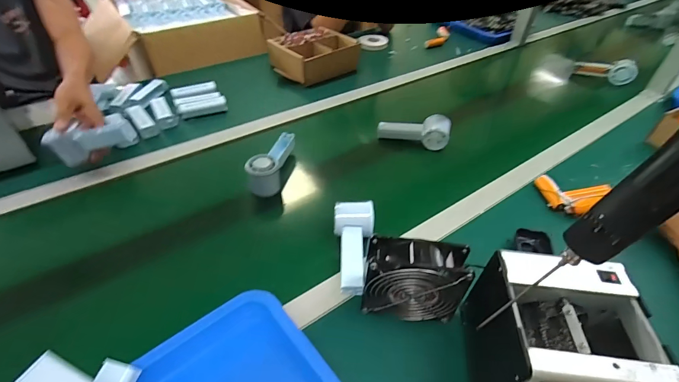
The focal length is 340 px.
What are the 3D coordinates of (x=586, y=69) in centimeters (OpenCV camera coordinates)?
(77.6, -38.0, 106.9)

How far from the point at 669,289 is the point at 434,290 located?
0.39m

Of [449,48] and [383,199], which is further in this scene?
[449,48]

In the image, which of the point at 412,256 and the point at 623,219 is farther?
the point at 412,256

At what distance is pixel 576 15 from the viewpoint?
1.57 m

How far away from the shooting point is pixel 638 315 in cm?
31.6

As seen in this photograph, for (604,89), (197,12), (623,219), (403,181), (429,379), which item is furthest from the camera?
(197,12)

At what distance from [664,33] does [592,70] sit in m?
0.61

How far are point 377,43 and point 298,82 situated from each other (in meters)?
0.39

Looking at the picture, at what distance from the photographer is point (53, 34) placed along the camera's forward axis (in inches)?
31.96

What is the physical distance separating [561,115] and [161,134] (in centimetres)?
121.9

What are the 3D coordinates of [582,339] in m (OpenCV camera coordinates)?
(0.217, 0.132, 0.304)

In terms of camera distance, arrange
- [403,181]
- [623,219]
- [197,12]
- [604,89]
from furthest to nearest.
[197,12], [604,89], [403,181], [623,219]

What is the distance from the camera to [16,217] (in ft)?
1.98

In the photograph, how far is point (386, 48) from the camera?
3.710 feet

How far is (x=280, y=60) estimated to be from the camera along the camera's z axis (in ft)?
3.06

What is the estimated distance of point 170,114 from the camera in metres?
0.77

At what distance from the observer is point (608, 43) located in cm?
153.5

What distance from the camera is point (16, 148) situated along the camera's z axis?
635 millimetres

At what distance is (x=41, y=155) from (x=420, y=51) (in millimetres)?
1100

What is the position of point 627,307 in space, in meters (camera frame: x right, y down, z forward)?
(0.275, 0.111, 0.326)

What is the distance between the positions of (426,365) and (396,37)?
3.731 feet

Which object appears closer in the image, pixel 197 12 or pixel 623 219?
pixel 623 219
